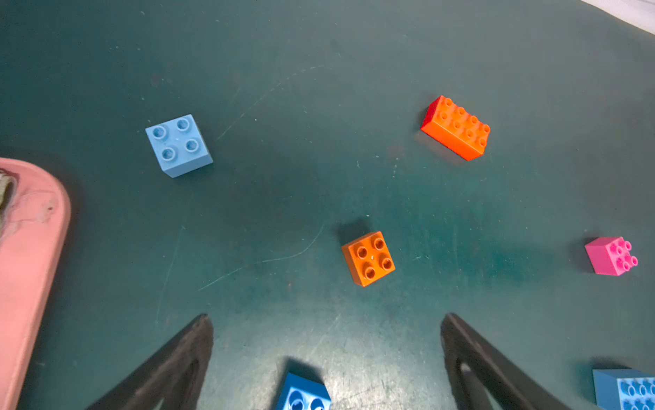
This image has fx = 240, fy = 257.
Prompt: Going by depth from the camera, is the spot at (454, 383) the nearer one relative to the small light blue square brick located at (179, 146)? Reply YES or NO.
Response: YES.

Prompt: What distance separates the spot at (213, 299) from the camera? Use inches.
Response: 6.8 inches from the camera.

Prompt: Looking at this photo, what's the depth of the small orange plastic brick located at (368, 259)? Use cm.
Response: Roughly 18.6 centimetres.

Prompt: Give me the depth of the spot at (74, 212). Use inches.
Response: It's 6.3 inches away.

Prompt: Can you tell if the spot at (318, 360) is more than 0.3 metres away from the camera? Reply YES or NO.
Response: NO.

